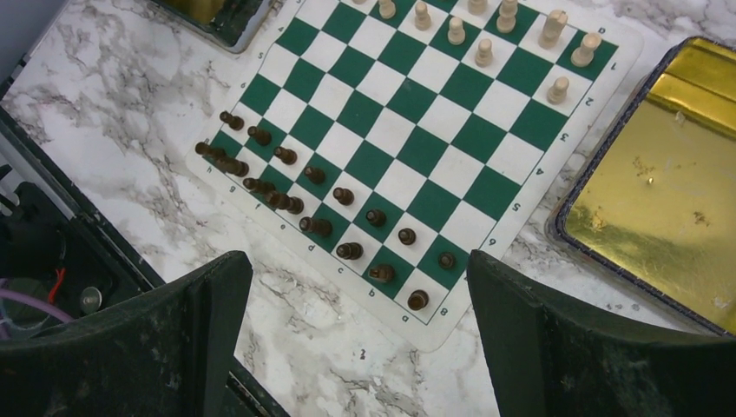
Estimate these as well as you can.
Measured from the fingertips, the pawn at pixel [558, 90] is 10 inches away.
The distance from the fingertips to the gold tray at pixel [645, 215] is 11 inches.
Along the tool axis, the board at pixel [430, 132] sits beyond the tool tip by 8 inches.
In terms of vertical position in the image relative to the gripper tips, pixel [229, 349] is further down.
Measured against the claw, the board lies right.
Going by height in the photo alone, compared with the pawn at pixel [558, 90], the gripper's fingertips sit lower.
